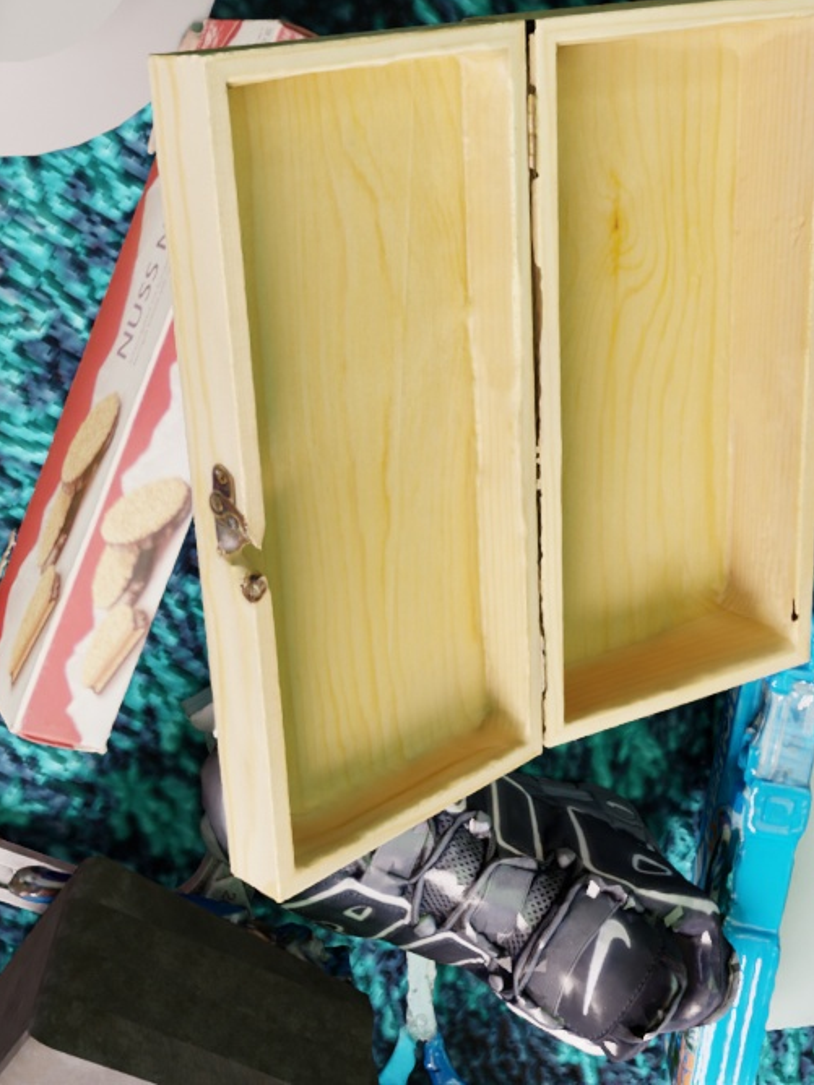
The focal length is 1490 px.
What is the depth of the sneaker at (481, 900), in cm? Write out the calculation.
Opposite edges: (282, 903), (735, 985)
Actual size across the view: about 18.3 cm
Apparent size = sqrt((735 - 282)^2 + (985 - 903)^2) = 460 px
Depth = focal length * actual size / apparent size = 1490 * 18.3 / 460 = 59.3 cm
